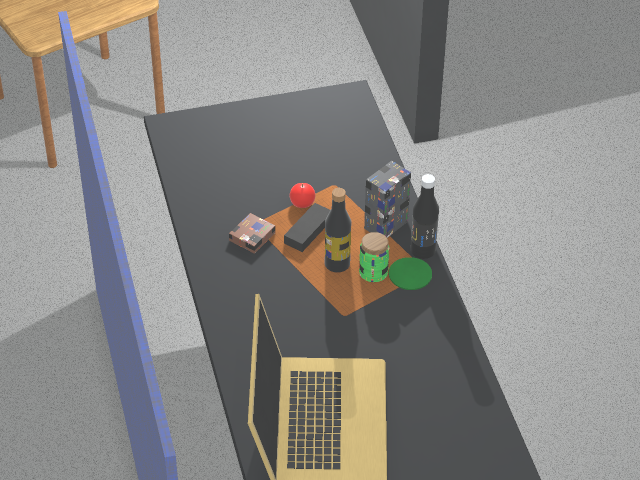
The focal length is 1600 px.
From the look of it, the block at x=307, y=228 is 3.8m from the camera.
The estimated distance from the block at x=307, y=228 to the coaster at x=410, y=273 is 0.3m.
The spot at pixel x=525, y=177 is at a depth of 4.9m.
From where the picture was taken, the jar at x=374, y=257 is about 3.7m away.
